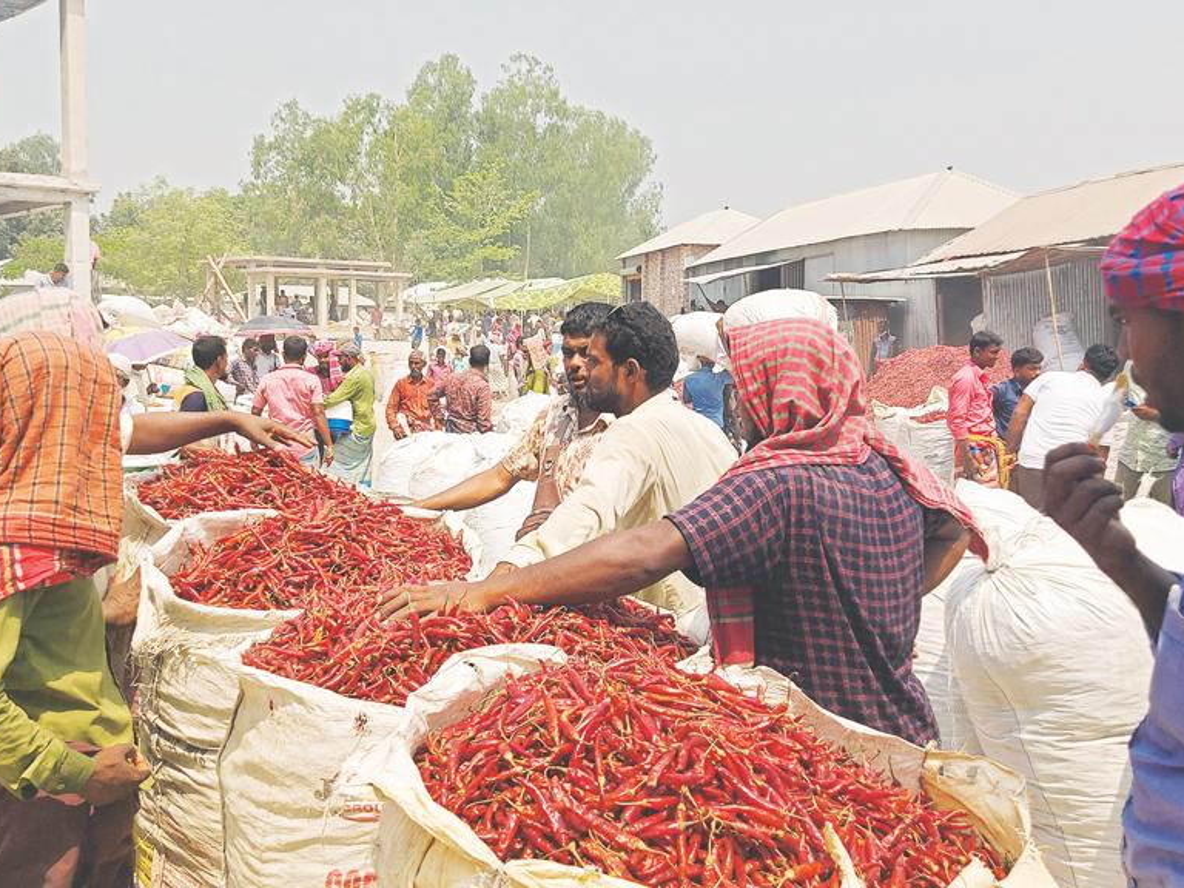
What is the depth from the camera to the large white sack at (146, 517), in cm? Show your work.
Opposite edges: (150, 470), (145, 542)
True size across the line of sight ≈ 26.7 cm
Apparent size = √((150 − 145)² + (542 − 470)²) = 72 px
Focal length ≈ 1130 px
Distance = focal length × true size / apparent size = 1130 × 26.7 / 72 = 419.0 cm
